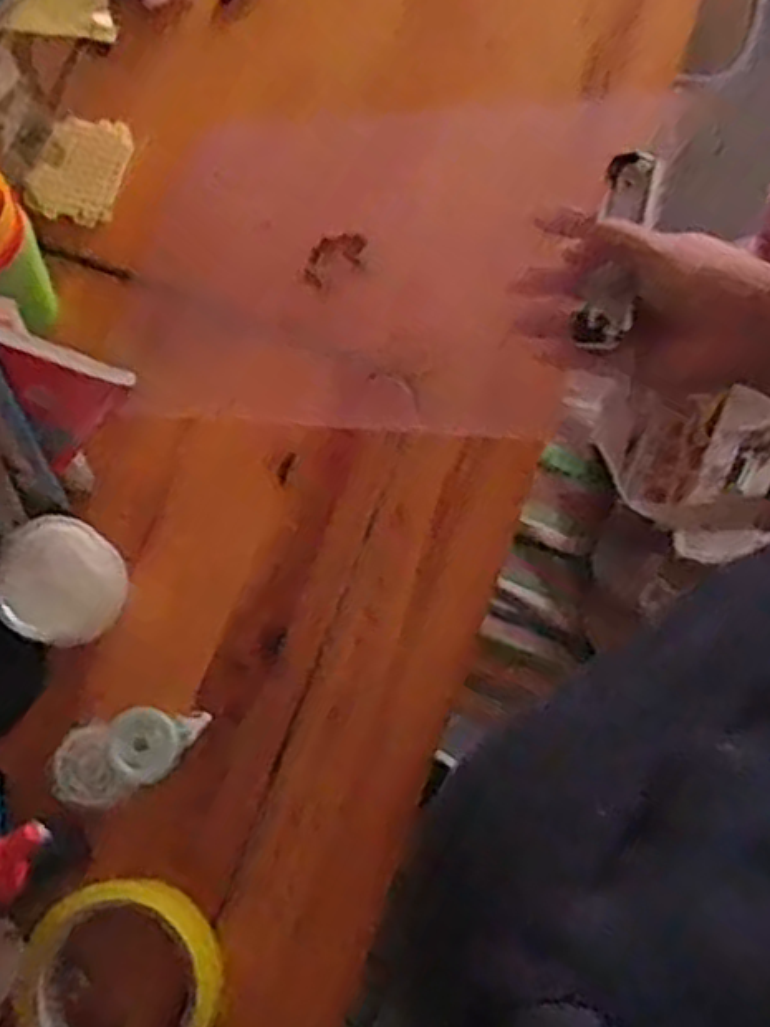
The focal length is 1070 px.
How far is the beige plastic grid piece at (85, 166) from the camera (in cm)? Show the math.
Edge pixels: (96, 119), (59, 220)
True span ~ 6.9 cm
Apparent span = sqrt((96 - 59)**2 + (220 - 119)**2) = 108 px
Depth = focal length * true span / apparent span = 1070 * 6.9 / 108 = 68.4 cm
